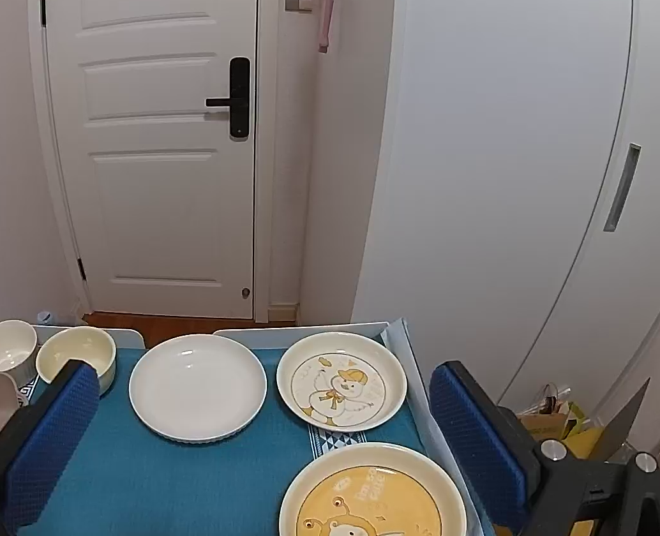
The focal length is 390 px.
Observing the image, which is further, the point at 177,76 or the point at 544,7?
the point at 177,76

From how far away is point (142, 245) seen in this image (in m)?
1.474

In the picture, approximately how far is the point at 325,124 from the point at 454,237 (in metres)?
0.498

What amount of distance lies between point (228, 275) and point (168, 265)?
0.845ft

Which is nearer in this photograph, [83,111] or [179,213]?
[83,111]

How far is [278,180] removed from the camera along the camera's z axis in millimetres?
1416

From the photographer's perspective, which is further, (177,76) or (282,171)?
(282,171)

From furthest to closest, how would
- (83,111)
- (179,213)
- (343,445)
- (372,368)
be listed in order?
(179,213) > (83,111) > (372,368) > (343,445)

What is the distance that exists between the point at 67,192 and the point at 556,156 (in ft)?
5.197

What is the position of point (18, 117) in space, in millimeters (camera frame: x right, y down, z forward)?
(-1005, -506, 923)

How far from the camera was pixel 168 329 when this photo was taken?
5.348ft

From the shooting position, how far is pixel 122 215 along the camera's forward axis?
4.539 feet

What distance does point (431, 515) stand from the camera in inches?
14.75

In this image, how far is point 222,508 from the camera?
1.202ft

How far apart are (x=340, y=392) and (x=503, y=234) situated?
439mm

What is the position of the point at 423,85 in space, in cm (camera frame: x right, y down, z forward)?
(14.8, -26.6, 53.0)

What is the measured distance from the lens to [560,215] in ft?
2.310

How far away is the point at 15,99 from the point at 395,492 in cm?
143.7

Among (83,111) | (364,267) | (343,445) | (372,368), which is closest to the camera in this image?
(343,445)

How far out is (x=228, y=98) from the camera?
3.969 ft

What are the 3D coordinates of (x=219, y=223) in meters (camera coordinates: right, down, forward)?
(-0.426, -0.176, 1.480)

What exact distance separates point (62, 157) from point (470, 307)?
56.61 inches

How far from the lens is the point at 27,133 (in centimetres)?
99.9
